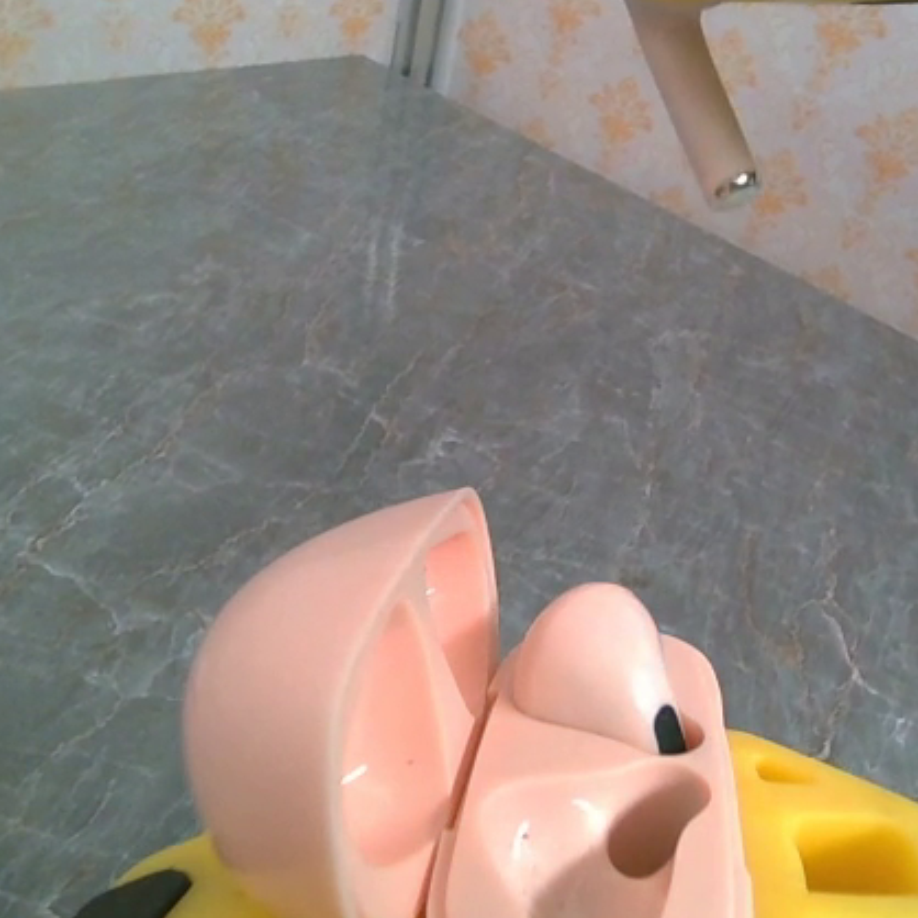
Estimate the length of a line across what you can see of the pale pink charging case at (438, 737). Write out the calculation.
Physical span: about 4.2 cm
Edge pixels: (185, 737), (725, 737)
Span in pixels = 725 - 185 = 540 px
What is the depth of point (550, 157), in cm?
66.8
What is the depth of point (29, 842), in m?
0.208
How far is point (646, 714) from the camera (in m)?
0.070
